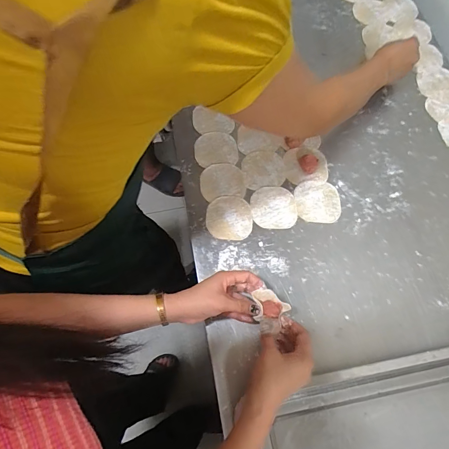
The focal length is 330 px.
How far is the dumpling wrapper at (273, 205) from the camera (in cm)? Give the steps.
Edge pixels: (250, 208), (296, 208)
Physical span: about 8.2 cm
Span in the image = 296 - 250 = 46 px
Distance = focal length * physical span / span in the image = 330 * 8.2 / 46 = 58.8 cm
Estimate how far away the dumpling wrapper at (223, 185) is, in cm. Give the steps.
Edge pixels: (199, 183), (245, 183)
Physical span: about 8.3 cm
Span in the image = 245 - 199 = 46 px
Distance = focal length * physical span / span in the image = 330 * 8.3 / 46 = 59.5 cm
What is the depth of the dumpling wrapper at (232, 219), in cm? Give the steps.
Edge pixels: (205, 219), (252, 219)
Physical span: about 8.4 cm
Span in the image = 252 - 205 = 47 px
Distance = focal length * physical span / span in the image = 330 * 8.4 / 47 = 59.0 cm
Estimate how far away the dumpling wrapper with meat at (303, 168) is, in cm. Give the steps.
Edge pixels: (284, 165), (327, 165)
Physical span: about 8.0 cm
Span in the image = 327 - 284 = 43 px
Distance = focal length * physical span / span in the image = 330 * 8.0 / 43 = 61.4 cm
